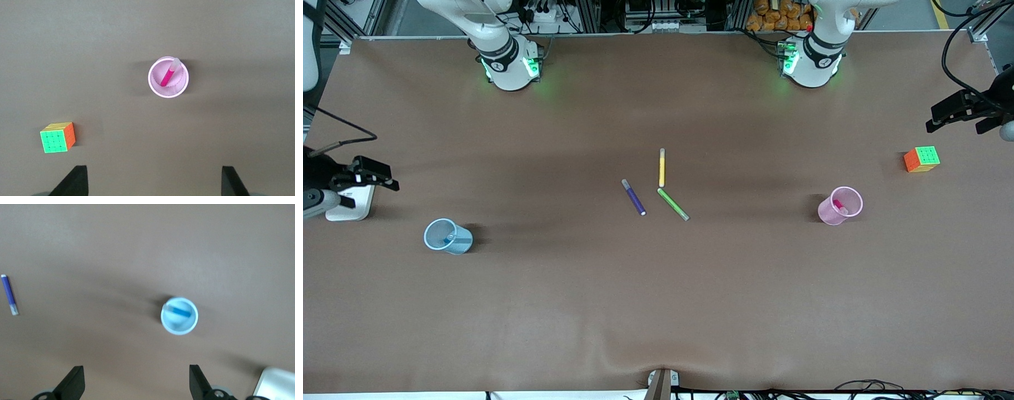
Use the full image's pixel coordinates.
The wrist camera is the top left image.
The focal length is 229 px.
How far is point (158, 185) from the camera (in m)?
0.67
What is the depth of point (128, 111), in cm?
61.9
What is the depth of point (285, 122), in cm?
63.7
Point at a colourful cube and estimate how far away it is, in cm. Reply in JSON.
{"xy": [57, 137], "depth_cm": 56.9}
